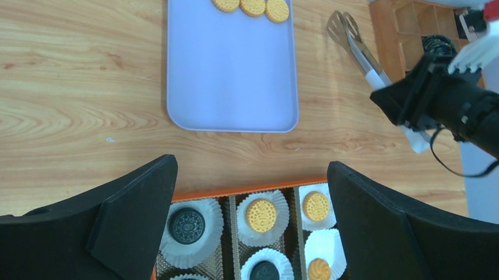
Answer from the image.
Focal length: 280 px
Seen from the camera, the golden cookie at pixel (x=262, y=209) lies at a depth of 41.6 centimeters.
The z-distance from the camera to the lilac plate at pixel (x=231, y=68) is 44.2 centimeters.
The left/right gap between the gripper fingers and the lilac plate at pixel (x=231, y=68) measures 3.5 centimeters to the left.
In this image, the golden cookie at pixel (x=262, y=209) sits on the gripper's right.
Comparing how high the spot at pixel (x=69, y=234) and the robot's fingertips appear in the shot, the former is lower.
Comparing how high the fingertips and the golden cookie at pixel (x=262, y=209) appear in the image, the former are higher.
